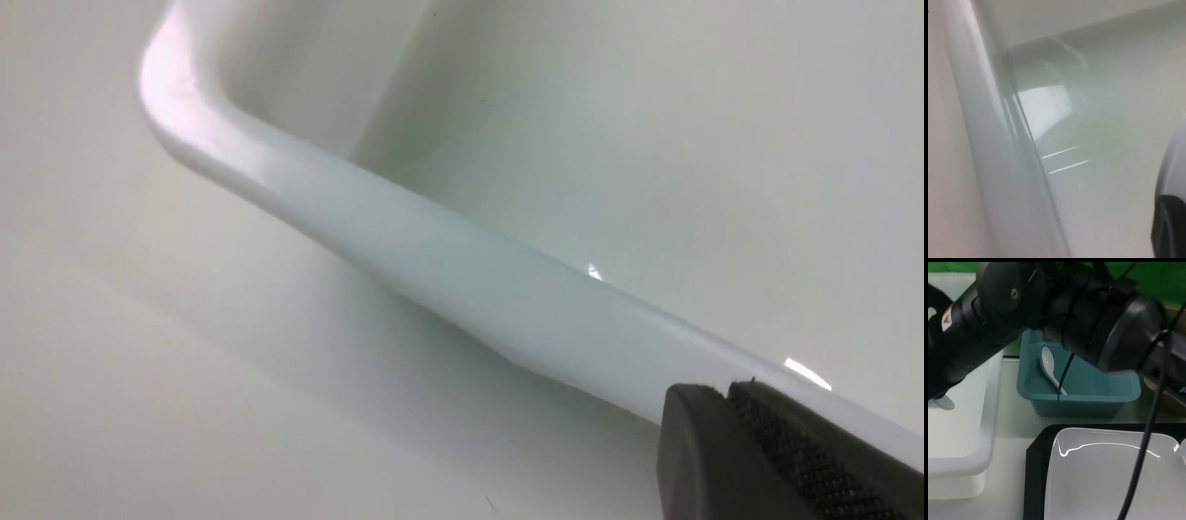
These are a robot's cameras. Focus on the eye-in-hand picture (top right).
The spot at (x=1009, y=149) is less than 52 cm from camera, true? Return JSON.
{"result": true}
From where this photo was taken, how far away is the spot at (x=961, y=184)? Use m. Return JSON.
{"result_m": 0.353}
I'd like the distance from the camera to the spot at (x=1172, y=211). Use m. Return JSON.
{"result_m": 0.096}
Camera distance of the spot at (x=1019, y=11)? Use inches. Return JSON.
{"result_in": 17.3}
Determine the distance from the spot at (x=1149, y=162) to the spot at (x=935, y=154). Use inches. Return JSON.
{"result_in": 9.4}
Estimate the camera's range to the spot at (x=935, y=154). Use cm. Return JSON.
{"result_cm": 36.9}
